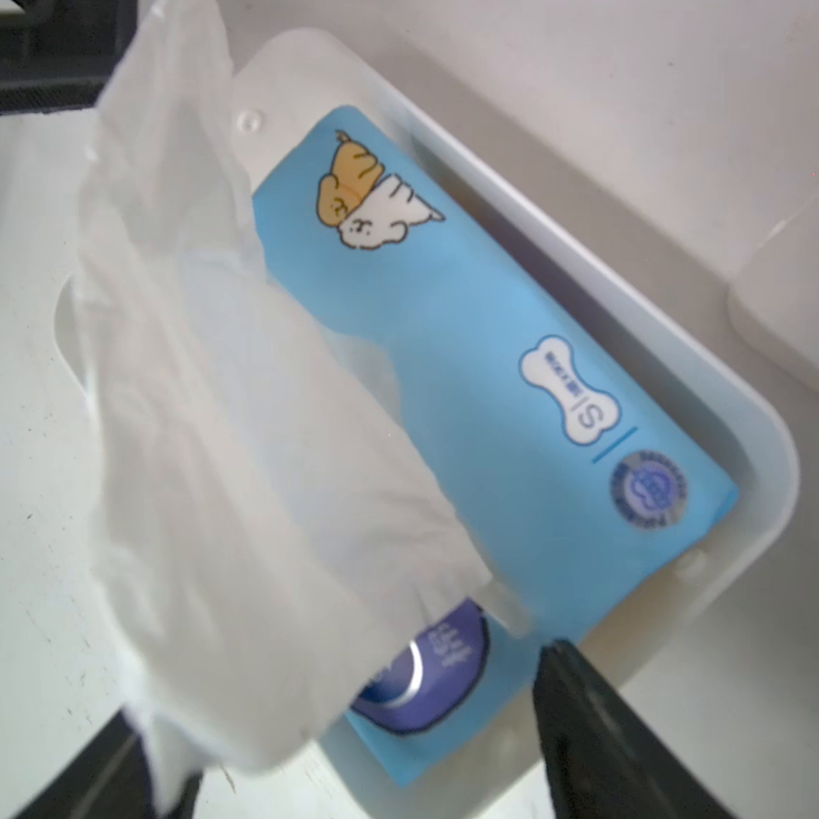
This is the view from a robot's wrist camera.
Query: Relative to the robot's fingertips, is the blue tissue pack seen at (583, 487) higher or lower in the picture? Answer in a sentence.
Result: The blue tissue pack seen at (583, 487) is higher in the picture.
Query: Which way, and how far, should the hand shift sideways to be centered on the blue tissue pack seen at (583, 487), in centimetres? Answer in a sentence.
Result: To line the gripper up with the blue tissue pack seen at (583, 487), it needs to move 5 cm right.
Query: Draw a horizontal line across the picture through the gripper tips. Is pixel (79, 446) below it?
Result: No.
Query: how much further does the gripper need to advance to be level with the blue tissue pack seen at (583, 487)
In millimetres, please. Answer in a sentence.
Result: Along where the gripper points, the separation between its tips and the blue tissue pack seen at (583, 487) is 20 mm.
